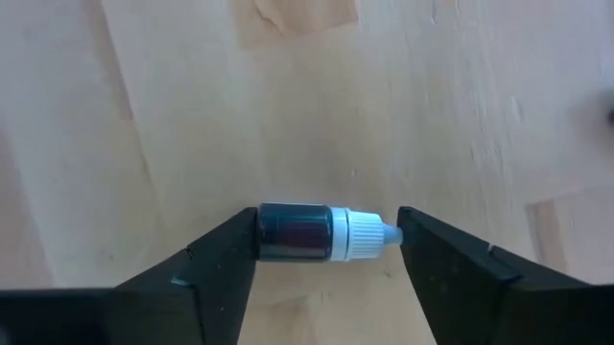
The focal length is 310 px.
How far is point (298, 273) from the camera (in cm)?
11.2
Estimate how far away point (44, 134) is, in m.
0.109
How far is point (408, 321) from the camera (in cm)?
11.4
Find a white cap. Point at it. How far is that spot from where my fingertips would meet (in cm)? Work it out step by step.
Where the fingertips would meet: at (336, 225), depth ≈ 10.9 cm
White cap: at (361, 234), depth ≈ 9.4 cm
Ahead = object depth - fingertip depth = 9.4 - 10.9 = -1.5 cm
Right of the fingertips ≈ 0.6 cm
Down from the fingertips ≈ 0.0 cm
Distance = √(ahead² + right² + down²) = √((-1.5)² + 0.6² + 0.0²) = 1.6 cm
